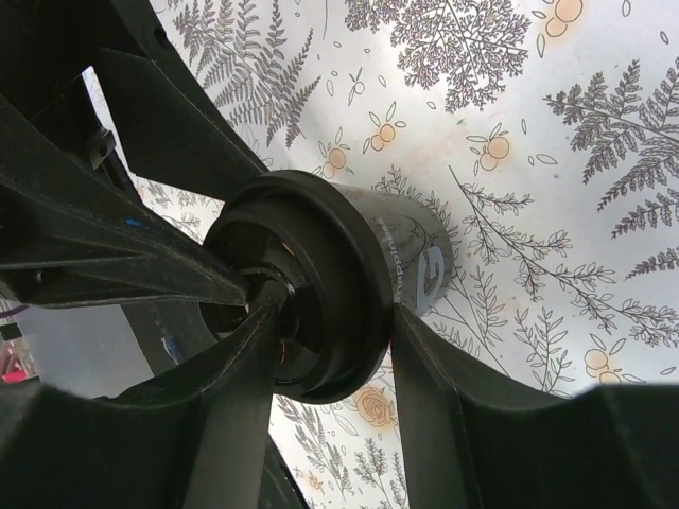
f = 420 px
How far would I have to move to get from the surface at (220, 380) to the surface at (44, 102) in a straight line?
Measured in 3D, the distance from the surface at (220, 380) to the surface at (44, 102) is 12.7 centimeters.
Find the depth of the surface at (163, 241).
Seen from the camera, the surface at (163, 241) lies at a depth of 13.4 centimeters.
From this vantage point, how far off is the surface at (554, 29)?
The surface at (554, 29) lies at roughly 17.3 centimeters from the camera.
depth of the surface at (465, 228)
From the viewpoint of this photo, the surface at (465, 228) is 21.1 centimeters away.
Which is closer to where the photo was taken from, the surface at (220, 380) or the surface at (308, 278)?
Comparing the surface at (220, 380) with the surface at (308, 278), the nearer to the camera is the surface at (220, 380).
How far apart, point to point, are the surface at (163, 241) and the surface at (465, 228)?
The distance of the surface at (163, 241) from the surface at (465, 228) is about 14.3 centimeters.
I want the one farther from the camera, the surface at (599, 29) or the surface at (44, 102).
Between the surface at (599, 29) and the surface at (44, 102), the more distant from the lens is the surface at (599, 29).
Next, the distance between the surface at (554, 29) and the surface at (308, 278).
As the crow flies, the surface at (554, 29) to the surface at (308, 278) is 14.9 centimeters.
